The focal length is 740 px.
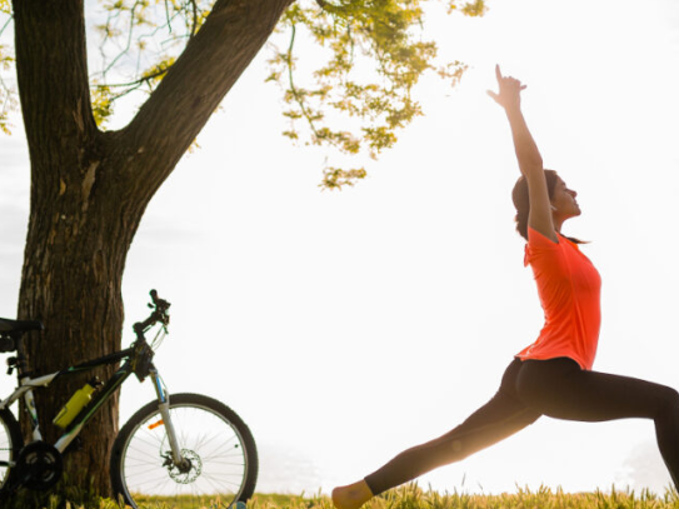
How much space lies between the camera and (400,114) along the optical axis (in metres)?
11.5

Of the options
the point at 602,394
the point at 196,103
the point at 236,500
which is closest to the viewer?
the point at 602,394

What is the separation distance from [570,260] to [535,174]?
52cm

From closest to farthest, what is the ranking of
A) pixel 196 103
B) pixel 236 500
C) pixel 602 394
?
pixel 602 394
pixel 236 500
pixel 196 103

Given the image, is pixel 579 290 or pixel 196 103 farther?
pixel 196 103

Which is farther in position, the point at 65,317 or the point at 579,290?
the point at 65,317

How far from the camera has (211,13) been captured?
6.45 m

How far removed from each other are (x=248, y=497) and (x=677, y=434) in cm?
277

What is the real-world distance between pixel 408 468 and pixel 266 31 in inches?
156

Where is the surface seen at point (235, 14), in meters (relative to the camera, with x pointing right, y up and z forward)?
(-0.90, 2.08, 6.34)

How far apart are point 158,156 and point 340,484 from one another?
315cm

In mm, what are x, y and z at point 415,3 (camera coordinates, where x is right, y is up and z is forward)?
(1107, 3677, 10914)

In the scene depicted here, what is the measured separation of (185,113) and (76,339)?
2.08 metres

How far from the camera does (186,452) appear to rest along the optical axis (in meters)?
5.19

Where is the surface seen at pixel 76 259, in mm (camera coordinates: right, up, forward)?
(-2127, -41, 5873)

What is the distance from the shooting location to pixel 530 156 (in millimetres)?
4174

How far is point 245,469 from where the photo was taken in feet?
17.2

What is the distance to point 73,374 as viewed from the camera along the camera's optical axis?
5663 mm

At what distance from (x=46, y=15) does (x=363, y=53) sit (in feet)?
20.3

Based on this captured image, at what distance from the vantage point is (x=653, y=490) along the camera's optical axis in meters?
5.79

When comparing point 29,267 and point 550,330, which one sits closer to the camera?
point 550,330

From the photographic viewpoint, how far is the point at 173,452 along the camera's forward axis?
516 cm

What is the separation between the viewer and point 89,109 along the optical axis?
6309mm
